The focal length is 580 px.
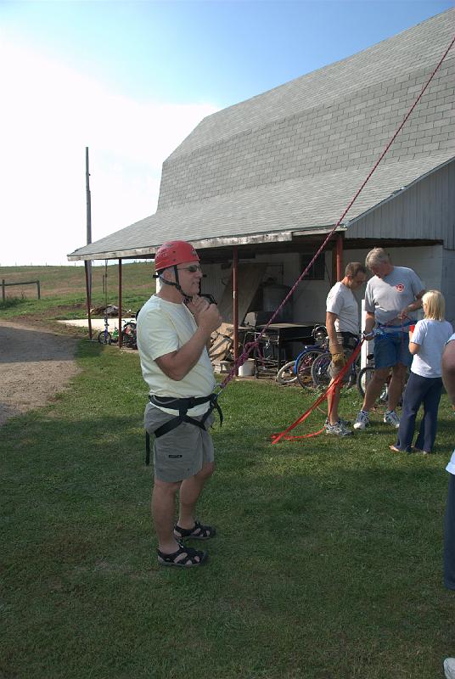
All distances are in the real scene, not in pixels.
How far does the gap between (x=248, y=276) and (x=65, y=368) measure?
5004 mm

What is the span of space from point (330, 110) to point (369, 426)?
966 cm

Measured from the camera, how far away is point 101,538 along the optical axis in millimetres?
4105

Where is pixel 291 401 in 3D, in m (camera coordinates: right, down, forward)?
(0.96, 0.92, 8.67)

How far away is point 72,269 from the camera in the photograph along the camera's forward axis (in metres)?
70.4

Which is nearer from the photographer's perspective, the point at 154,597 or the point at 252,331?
the point at 154,597

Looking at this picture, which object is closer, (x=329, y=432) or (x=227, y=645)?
(x=227, y=645)

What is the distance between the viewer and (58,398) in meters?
9.25

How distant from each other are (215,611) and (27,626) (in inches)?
39.4

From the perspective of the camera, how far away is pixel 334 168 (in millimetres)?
13195

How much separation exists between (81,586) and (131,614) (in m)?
0.45

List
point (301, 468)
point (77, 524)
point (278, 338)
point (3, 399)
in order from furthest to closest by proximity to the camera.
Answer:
point (278, 338) → point (3, 399) → point (301, 468) → point (77, 524)

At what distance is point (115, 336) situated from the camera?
57.1ft

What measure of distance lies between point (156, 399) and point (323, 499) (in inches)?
78.1

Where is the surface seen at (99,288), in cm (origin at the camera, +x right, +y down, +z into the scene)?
(-1076, -426, 4891)

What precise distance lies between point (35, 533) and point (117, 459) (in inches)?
68.3

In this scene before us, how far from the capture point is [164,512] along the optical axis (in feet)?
11.5

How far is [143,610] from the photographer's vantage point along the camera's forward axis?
10.5ft

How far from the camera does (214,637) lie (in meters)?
2.97

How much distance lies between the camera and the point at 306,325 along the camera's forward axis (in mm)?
11867

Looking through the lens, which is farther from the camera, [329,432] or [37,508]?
[329,432]

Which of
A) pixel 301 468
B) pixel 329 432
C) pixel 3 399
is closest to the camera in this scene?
pixel 301 468

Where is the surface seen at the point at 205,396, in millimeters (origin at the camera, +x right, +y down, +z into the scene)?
(-136, 346, 3504)
